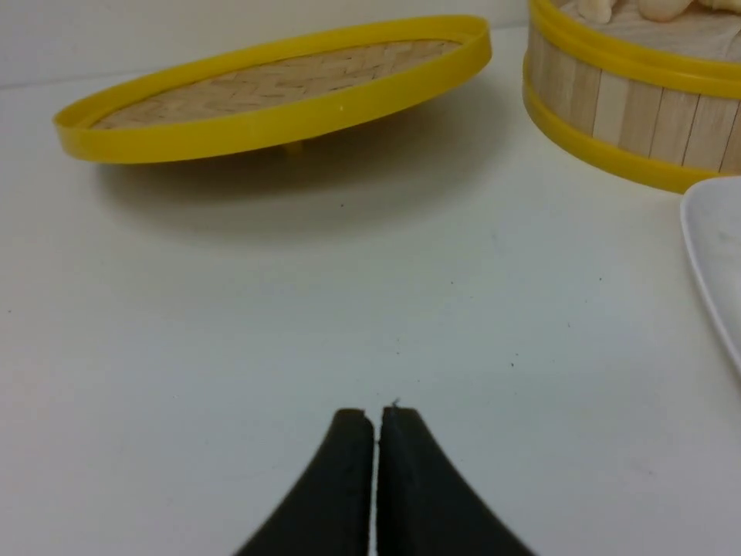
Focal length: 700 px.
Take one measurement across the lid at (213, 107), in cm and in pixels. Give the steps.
Physical size ≈ 22.0 cm
Edges: (61, 142), (489, 45)
Size in pixels = √((489 − 61)² + (142 − 45)²) = 439 px
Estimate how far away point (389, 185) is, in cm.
40.4
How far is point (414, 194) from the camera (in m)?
0.395
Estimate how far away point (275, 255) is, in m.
0.362
